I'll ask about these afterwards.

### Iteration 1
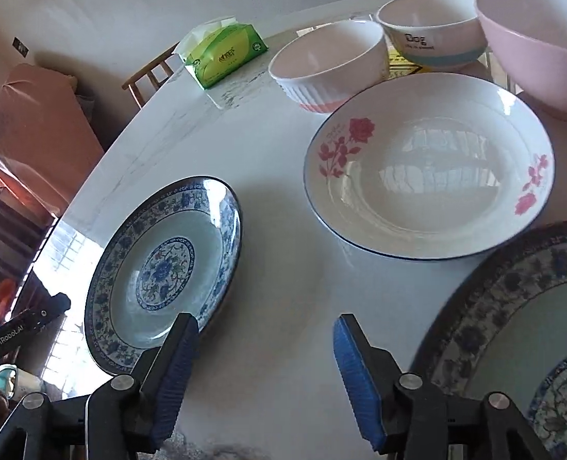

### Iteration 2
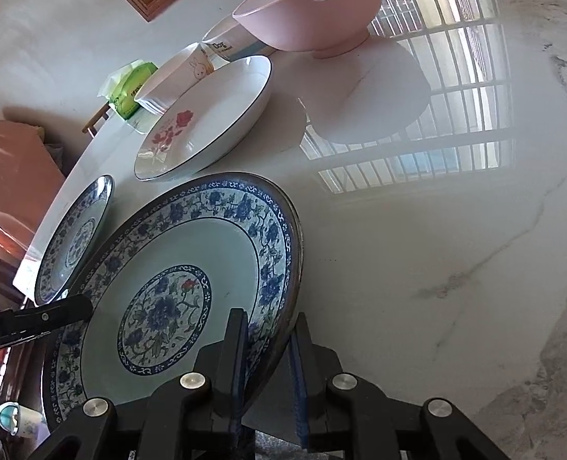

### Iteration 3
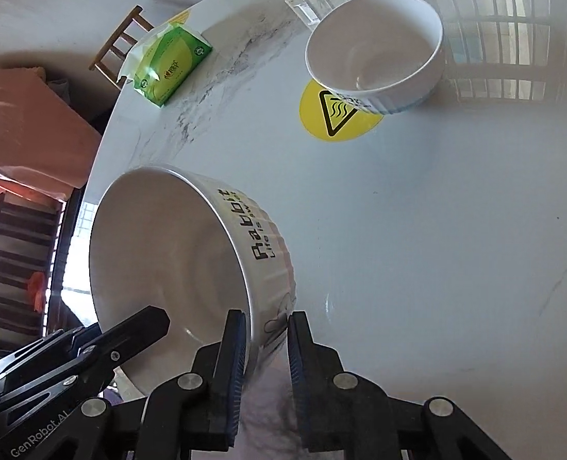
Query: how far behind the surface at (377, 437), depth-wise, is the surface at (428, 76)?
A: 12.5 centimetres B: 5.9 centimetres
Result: A
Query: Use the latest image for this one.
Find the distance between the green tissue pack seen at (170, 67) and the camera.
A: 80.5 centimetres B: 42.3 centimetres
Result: B
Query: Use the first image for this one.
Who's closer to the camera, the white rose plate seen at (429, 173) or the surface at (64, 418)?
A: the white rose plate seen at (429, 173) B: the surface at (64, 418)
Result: B
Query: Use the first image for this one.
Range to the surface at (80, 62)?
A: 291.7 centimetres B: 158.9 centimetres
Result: B
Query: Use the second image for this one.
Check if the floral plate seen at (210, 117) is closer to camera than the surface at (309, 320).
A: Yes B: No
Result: B
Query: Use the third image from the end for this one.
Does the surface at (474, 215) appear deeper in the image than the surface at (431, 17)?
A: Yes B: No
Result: B
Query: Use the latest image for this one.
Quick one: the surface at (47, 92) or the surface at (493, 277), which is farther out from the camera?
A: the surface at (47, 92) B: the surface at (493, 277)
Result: A
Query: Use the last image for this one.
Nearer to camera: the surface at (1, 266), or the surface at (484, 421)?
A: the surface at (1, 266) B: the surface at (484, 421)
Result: B
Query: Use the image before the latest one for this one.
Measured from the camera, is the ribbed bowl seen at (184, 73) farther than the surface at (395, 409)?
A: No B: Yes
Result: B
